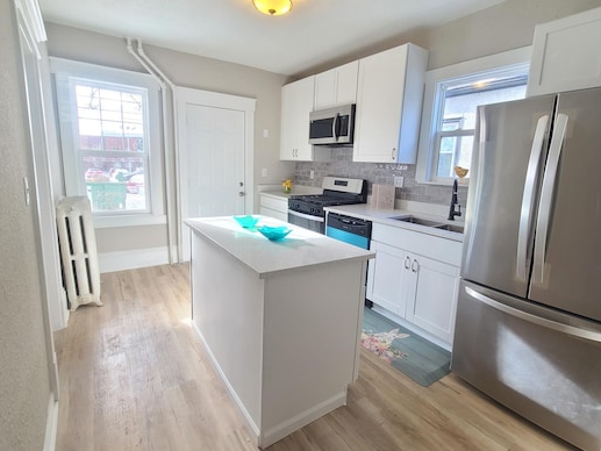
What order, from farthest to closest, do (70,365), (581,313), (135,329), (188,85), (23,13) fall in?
(188,85)
(135,329)
(70,365)
(23,13)
(581,313)

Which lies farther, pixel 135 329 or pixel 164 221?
pixel 164 221

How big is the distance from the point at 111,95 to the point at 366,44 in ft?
9.02

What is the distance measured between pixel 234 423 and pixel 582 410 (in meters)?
1.70

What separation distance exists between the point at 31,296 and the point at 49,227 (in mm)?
1285

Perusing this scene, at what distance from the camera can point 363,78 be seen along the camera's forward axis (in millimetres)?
3099

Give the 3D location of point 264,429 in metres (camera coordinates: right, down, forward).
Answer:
(-0.17, 0.95, 1.50)

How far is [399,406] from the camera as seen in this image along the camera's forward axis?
179 centimetres

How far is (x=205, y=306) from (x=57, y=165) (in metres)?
2.29

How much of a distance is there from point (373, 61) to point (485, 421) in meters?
2.93

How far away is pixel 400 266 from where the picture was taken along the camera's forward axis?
8.30 feet

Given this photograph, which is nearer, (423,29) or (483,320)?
(483,320)

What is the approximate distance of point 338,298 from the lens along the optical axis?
1603mm

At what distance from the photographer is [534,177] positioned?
1519mm

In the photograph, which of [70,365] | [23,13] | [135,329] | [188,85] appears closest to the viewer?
[23,13]

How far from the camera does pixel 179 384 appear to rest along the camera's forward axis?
6.35ft

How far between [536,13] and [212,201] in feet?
12.0

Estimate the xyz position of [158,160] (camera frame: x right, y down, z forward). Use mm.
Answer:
(-1655, -758, 3750)

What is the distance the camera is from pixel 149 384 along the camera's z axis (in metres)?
1.93

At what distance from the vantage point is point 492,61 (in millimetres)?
2389

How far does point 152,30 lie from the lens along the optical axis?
3108 millimetres

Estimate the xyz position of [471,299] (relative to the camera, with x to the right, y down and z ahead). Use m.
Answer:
(1.03, 0.44, 1.88)

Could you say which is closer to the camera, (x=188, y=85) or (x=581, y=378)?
(x=581, y=378)
